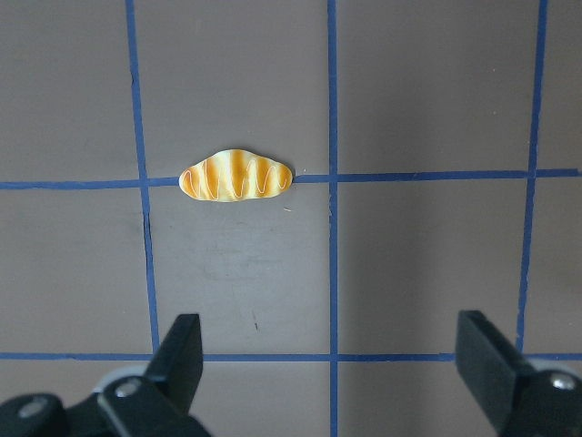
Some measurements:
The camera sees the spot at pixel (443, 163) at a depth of 0.517m.
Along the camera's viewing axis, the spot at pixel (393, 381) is 0.568m out.
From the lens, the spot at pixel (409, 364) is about 0.562m away.
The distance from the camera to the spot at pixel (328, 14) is 0.494m.
